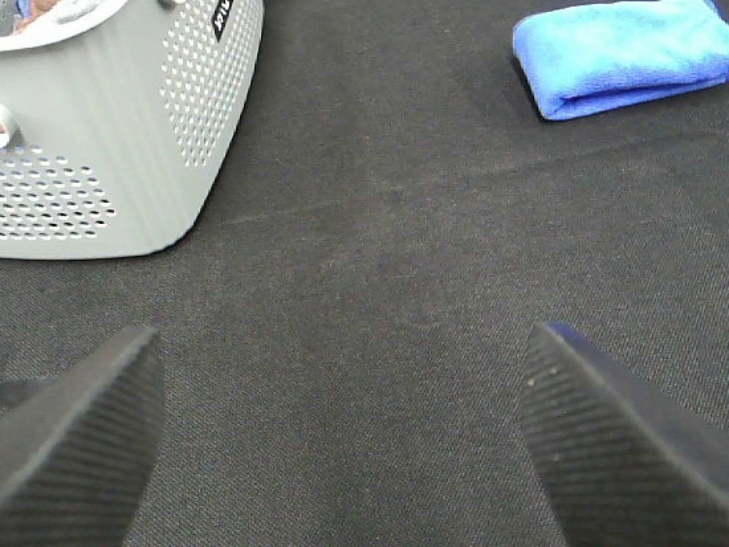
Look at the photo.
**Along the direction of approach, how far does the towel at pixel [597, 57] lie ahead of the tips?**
15.4 inches

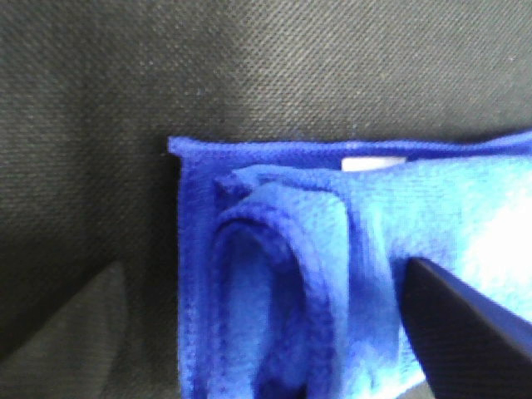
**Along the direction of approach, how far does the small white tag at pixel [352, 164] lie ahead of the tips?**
1.1 inches

